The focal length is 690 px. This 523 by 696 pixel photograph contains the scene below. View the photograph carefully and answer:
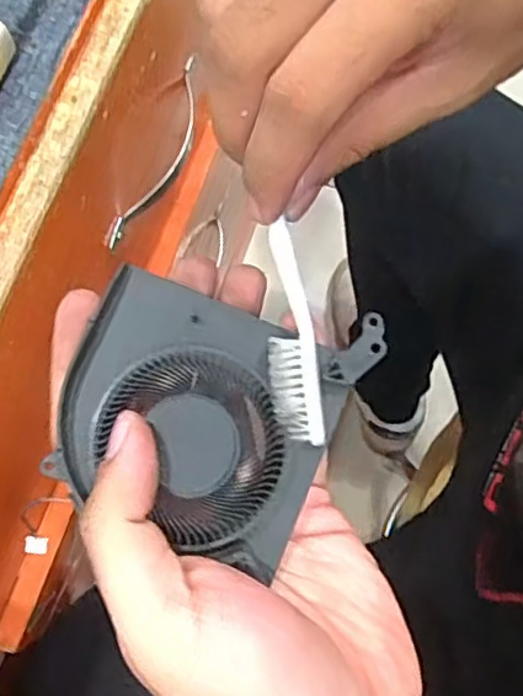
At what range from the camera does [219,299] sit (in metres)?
0.229

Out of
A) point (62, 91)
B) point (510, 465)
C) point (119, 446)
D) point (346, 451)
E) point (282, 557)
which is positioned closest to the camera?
point (119, 446)

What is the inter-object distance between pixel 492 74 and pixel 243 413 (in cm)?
12.4

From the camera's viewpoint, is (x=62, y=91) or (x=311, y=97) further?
(x=62, y=91)

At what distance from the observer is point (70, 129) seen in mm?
285

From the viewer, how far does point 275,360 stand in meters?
0.219

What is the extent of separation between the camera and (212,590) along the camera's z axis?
0.613 ft

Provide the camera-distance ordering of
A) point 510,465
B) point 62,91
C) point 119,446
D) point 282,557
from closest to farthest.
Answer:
point 119,446
point 282,557
point 62,91
point 510,465

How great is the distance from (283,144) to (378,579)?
0.135 metres

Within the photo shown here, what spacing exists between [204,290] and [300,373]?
0.139ft

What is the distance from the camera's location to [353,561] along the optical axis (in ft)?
0.737

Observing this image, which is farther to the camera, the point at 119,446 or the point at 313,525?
the point at 313,525

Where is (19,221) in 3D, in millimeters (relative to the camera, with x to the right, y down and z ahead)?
(-100, -52, 275)

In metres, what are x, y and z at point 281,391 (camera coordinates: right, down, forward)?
(0.006, 0.013, 0.217)

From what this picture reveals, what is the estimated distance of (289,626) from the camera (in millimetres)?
191

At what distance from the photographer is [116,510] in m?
0.188

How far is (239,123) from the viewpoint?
0.666ft

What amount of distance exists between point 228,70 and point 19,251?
0.424ft

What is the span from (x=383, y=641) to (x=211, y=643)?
0.060m

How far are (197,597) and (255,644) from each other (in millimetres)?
18

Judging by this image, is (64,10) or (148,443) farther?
(64,10)

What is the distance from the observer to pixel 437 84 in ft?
0.661

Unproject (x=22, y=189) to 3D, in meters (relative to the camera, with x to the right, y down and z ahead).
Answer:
(-0.100, -0.066, 0.279)
